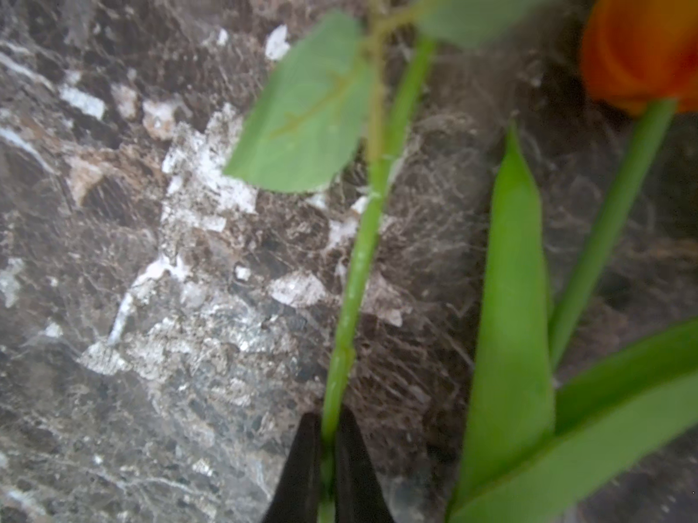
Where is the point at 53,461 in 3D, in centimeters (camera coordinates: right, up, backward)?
(-12.0, -7.5, -10.7)

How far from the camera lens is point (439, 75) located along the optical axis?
85mm

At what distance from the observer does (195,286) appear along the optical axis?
96 millimetres

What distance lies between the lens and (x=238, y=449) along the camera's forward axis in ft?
0.33

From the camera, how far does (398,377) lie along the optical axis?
96mm

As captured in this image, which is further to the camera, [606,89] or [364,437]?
[364,437]

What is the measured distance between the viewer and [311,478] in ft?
0.23

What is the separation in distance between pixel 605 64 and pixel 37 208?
6.86 inches

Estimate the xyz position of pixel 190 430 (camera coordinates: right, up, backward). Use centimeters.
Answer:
(-5.8, -5.8, -10.2)

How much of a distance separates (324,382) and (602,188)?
0.10 m

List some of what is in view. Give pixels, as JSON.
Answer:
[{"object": "orange tulip", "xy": [668, 54]}]

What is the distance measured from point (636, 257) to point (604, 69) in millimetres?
47

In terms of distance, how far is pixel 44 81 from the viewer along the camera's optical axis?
0.295ft

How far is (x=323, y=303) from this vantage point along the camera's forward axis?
94 millimetres

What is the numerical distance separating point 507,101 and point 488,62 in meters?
0.01

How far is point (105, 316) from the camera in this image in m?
0.10

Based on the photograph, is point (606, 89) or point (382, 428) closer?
point (606, 89)
